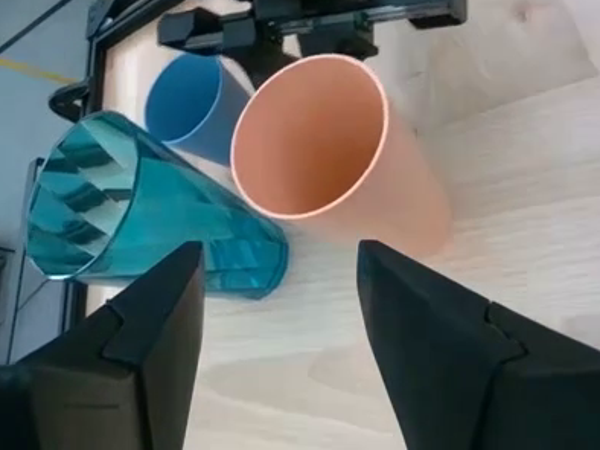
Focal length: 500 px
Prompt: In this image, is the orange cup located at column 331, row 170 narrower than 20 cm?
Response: Yes

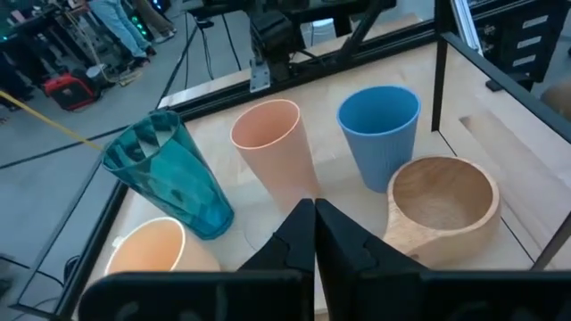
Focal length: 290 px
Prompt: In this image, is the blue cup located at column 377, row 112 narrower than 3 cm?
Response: No

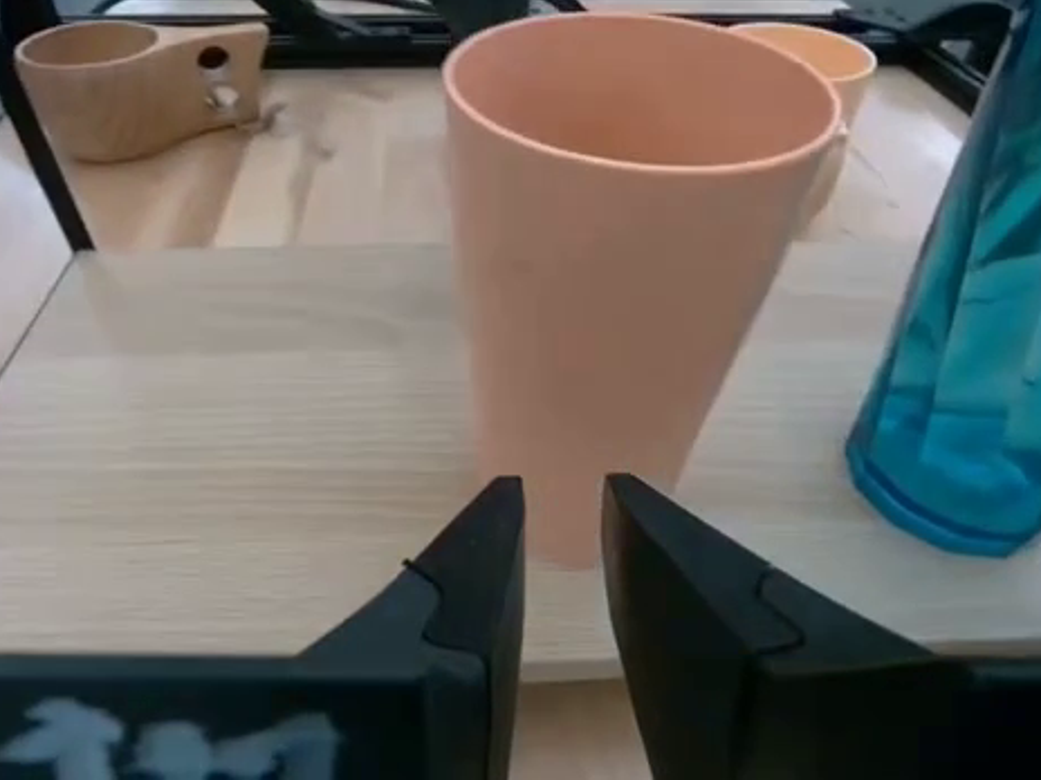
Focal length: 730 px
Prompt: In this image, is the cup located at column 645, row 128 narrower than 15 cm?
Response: Yes

